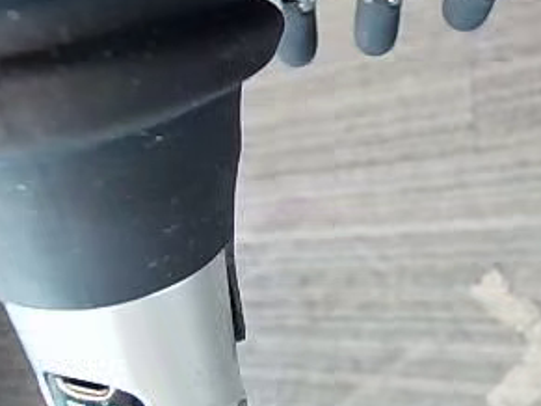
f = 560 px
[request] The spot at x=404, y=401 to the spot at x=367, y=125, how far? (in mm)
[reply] Roughly 354 mm.
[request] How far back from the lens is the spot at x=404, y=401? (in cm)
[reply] Roughly 71 cm.
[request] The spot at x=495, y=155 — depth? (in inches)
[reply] Roughly 24 in.
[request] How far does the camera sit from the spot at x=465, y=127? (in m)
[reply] Roughly 0.63 m.
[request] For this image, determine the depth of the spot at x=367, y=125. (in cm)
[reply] Roughly 70 cm.
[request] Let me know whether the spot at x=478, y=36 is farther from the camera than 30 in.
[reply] No.
